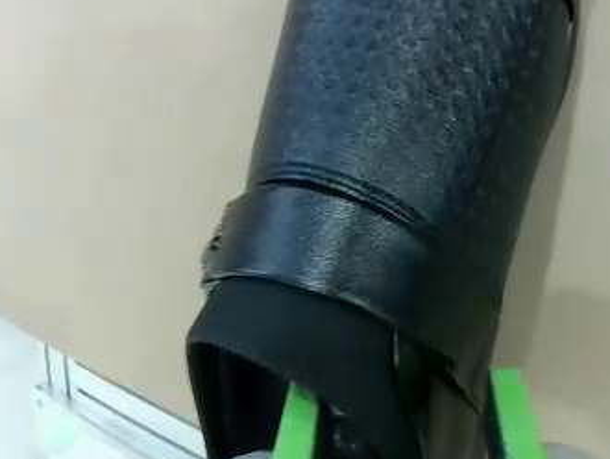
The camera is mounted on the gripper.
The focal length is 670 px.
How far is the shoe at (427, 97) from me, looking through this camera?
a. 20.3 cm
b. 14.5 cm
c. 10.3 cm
b.

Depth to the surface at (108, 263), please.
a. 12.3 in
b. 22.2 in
a.

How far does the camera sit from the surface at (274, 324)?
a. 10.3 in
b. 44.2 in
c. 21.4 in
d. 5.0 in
d.

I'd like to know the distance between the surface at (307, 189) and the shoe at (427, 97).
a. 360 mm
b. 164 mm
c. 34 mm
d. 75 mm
c.

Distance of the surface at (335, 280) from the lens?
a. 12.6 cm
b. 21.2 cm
a.

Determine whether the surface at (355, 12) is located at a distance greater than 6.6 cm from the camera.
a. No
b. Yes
b.

